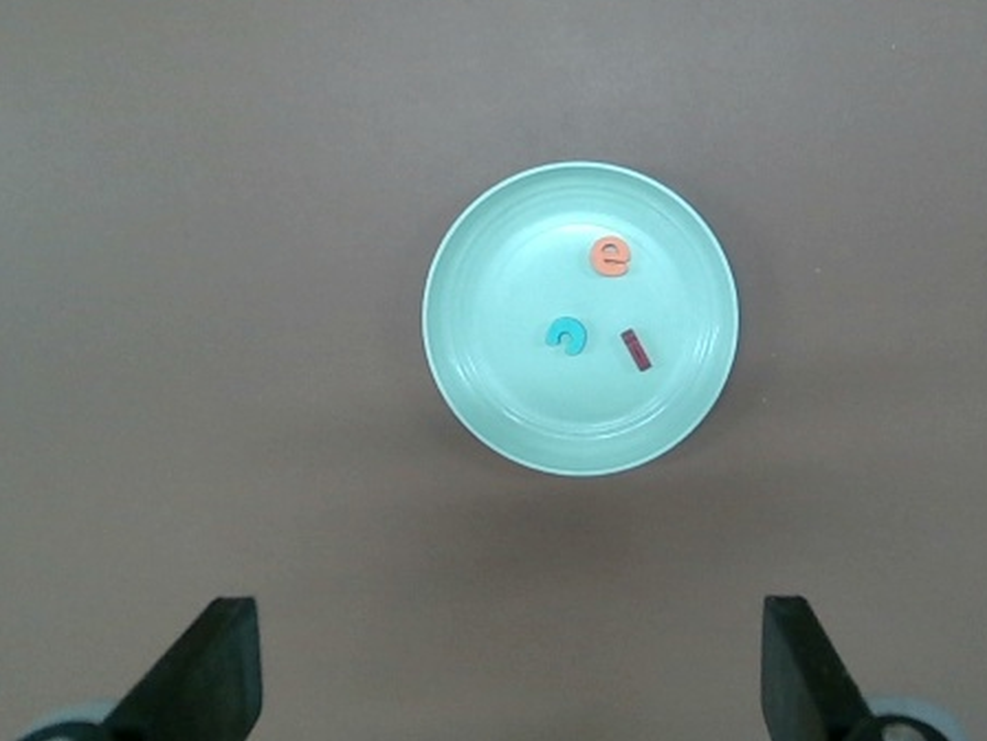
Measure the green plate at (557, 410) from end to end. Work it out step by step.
True size ≈ 19.6 cm
Edges: (423, 318), (737, 318)
Size in the image = 737 − 423 = 314 px
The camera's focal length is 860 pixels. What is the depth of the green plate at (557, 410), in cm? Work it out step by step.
Depth = focal length × true size / size in the image = 860 × 19.6 / 314 = 53.7 cm
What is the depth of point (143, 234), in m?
0.563
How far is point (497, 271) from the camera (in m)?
0.550
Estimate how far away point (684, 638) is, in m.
0.575
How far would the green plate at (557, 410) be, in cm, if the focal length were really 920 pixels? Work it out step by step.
Depth = focal length × true size / size in the image = 920 × 19.6 / 314 = 57.4 cm
